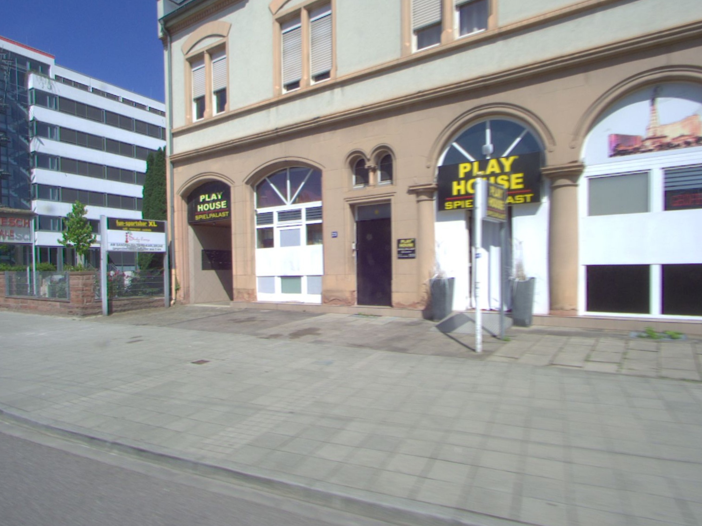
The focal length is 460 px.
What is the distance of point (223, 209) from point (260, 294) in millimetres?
2834

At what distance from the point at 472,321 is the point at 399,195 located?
11.1 feet

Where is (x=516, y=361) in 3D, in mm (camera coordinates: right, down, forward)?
(2335, 1348, 6532)

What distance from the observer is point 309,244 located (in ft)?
40.0

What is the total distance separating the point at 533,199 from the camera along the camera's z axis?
30.0 feet

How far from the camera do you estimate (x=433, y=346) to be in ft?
24.7

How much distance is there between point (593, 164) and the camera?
28.8 feet

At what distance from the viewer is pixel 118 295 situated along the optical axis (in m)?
14.5

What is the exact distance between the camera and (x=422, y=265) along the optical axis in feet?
34.8

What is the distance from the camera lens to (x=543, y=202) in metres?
9.12

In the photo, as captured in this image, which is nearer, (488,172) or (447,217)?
(447,217)

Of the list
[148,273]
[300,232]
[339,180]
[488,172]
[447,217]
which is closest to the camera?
[447,217]

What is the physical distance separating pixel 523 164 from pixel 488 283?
93.5 inches

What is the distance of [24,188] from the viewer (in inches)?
1803

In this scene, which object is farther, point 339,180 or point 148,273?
point 148,273

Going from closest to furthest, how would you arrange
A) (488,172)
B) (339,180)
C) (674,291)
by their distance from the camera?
1. (674,291)
2. (488,172)
3. (339,180)

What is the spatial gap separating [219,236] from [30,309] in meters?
7.04

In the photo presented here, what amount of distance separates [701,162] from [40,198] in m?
54.3

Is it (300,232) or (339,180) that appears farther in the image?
(300,232)

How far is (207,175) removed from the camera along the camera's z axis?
1451cm

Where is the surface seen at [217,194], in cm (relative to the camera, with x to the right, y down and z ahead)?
(-438, -215, 1478)

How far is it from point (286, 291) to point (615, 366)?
880cm

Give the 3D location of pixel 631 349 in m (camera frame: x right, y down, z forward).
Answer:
(4.16, 1.24, 6.93)
